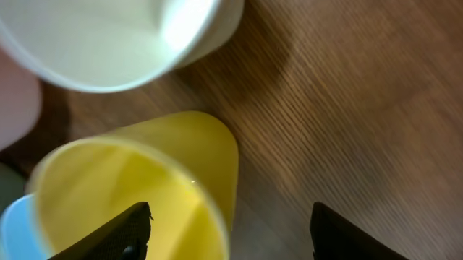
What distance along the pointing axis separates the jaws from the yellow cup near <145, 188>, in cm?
roughly 4.2 cm
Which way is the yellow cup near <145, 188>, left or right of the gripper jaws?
left
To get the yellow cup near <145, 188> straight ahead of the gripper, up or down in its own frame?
down
